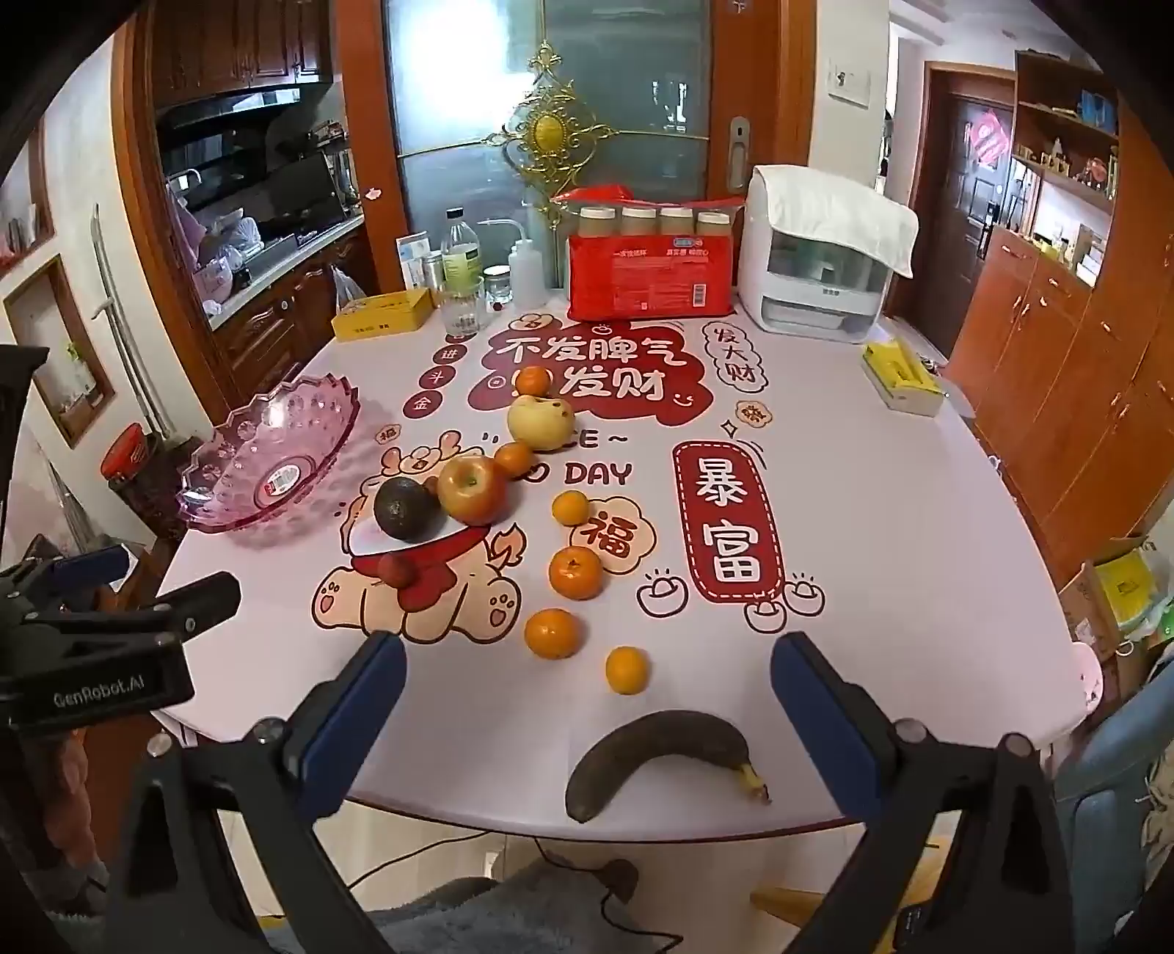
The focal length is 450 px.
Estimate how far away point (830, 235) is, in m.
0.51
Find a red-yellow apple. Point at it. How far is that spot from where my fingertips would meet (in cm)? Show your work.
Where the fingertips would meet: pixel (592, 629), depth ~ 12.9 cm
Red-yellow apple: pixel (470, 488), depth ~ 39.5 cm
Ahead = object depth - fingertip depth = 39.5 - 12.9 = 26.6 cm
Right of the fingertips ~ -10.7 cm
Down from the fingertips ~ -5.2 cm
Straight-line distance = sqrt(ahead**2 + right**2 + down**2) = sqrt(26.6**2 + (-10.7)**2 + (-5.2)**2) = 29.1 cm
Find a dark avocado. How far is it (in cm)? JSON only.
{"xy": [405, 508], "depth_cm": 38.5}
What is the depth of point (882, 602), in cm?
35.2
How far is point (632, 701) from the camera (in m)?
0.31
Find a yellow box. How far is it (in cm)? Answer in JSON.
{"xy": [393, 312], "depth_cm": 69.4}
